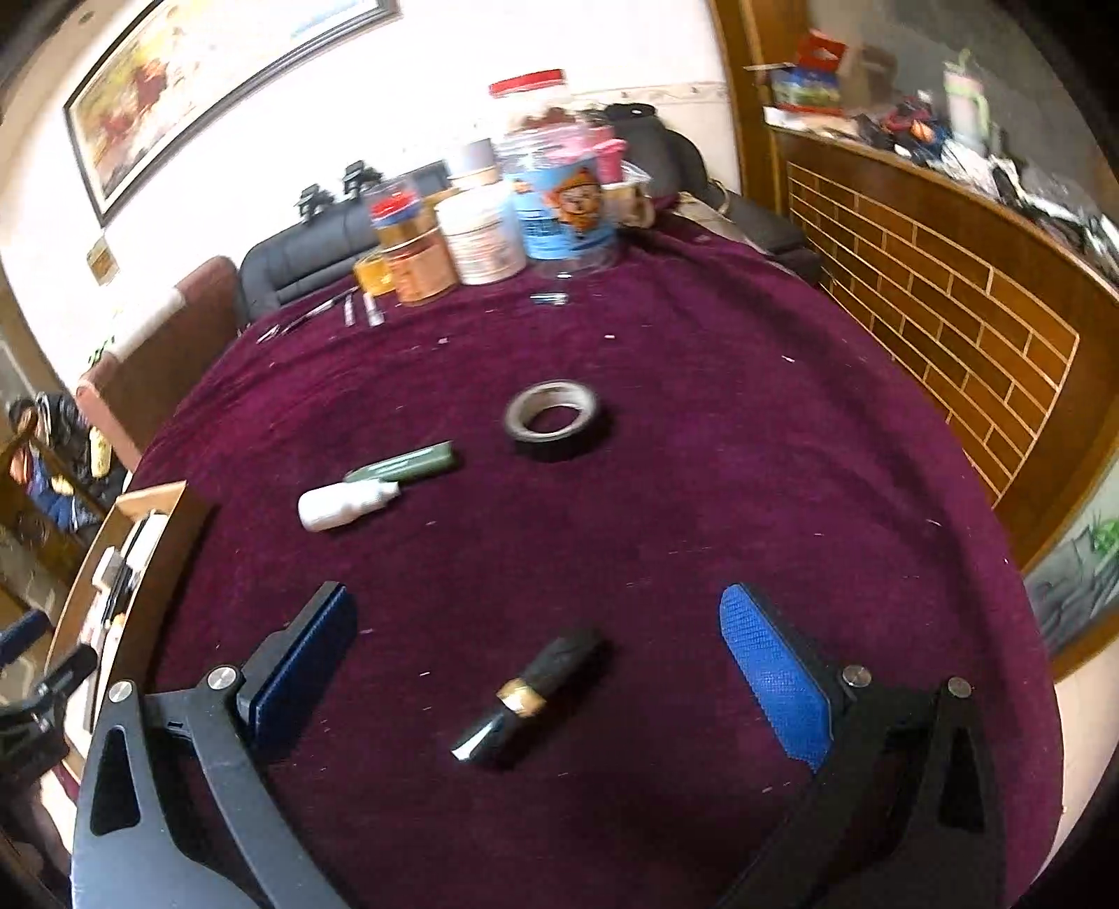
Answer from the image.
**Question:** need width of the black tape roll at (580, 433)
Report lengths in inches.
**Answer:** ~2in

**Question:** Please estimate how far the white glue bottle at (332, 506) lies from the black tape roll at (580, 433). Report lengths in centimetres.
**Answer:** ~16cm

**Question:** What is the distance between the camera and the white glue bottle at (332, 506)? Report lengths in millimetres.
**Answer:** ~248mm

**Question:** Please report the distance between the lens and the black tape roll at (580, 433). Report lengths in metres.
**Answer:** ~0.25m

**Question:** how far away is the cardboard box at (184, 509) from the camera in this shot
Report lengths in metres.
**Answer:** ~0.28m

